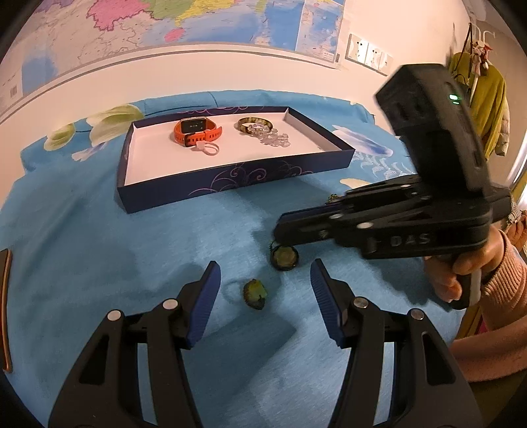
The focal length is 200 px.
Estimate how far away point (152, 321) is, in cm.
6.2
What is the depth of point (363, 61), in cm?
44.4
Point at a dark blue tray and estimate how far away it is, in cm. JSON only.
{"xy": [230, 184], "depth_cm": 20.2}
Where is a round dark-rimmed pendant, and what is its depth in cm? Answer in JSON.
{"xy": [284, 257], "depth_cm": 15.1}
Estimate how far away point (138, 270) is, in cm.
12.7
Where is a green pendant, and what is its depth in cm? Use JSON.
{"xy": [254, 292], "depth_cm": 12.6}
